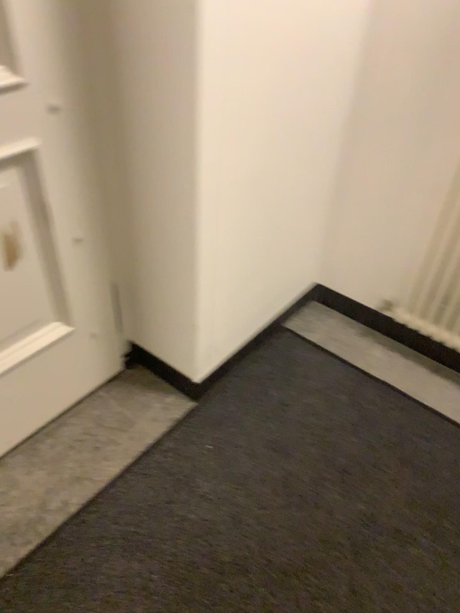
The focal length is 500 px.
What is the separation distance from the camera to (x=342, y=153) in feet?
5.86

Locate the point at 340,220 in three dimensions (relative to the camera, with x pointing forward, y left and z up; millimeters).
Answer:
(1922, -423, 304)

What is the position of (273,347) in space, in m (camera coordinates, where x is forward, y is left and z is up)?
(1.95, -0.17, -0.18)

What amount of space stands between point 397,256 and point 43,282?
1212mm

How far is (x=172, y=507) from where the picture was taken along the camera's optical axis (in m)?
1.43

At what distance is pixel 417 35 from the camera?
4.75 feet

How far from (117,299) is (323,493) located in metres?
0.88

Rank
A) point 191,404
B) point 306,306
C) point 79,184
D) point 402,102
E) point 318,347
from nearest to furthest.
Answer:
point 79,184, point 402,102, point 191,404, point 318,347, point 306,306

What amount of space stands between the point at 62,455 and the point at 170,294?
0.60 meters

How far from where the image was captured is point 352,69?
160cm

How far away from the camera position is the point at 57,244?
134cm

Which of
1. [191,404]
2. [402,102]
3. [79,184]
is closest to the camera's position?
[79,184]

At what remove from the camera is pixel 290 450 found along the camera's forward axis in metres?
1.59

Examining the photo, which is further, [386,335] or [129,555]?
[386,335]

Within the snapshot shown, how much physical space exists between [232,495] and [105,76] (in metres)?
1.18

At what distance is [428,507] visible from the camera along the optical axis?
1.47 meters

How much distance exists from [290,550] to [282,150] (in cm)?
112

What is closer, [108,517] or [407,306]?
[108,517]

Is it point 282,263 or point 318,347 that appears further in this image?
point 318,347

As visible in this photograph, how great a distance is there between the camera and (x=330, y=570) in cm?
132

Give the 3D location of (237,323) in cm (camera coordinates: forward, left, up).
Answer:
(176, -3, -8)

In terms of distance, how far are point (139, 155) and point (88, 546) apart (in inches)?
40.8

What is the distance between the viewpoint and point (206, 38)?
1047 millimetres
